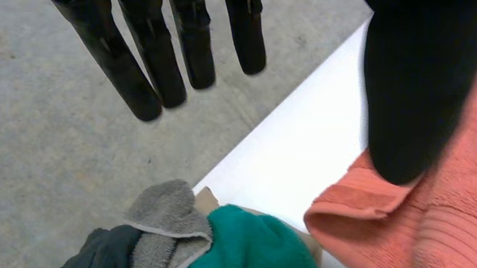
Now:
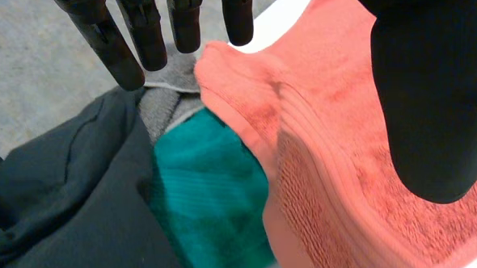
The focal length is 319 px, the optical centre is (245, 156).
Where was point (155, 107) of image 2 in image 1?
[148, 262]
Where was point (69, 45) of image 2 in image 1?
[72, 169]
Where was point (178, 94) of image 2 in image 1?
[174, 240]
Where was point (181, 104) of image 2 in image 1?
[177, 252]
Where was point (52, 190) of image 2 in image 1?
out of view
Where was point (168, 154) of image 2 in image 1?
out of view
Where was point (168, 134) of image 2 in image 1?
out of view
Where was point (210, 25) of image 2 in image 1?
[212, 136]
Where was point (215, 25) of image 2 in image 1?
[217, 136]
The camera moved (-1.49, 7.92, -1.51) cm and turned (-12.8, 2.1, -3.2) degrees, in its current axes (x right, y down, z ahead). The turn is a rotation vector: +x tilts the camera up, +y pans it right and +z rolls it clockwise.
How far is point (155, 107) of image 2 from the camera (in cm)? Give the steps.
Match in image 1: (148, 262)
Lens distortion: small
Corrected for the turn = (148, 262) rotated by (12.8, -2.1, 3.2) degrees = (136, 182)
Disparity in y = 182 - 107 = 75 px
Pixels from centre = 182 - 156 = 26 px
Depth = (focal length * move down - pixels from centre * move ahead) / disparity = (319 * 7.92 - 26 * (-1.51)) / 75 = (2526.48 - (-39.26)) / 75 = 2565.74 / 75 = 34.2 cm
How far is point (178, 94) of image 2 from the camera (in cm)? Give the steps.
Match in image 1: (174, 240)
Lens distortion: small
Corrected for the turn = (174, 240) rotated by (12.8, -2.1, 3.2) degrees = (161, 163)
Disparity in y = 163 - 94 = 69 px
Pixels from centre = 163 - 156 = 7 px
Depth = (focal length * move down - pixels from centre * move ahead) / disparity = (319 * 7.92 - 7 * (-1.51)) / 69 = (2526.48 - (-10.57)) / 69 = 2537.05 / 69 = 36.8 cm
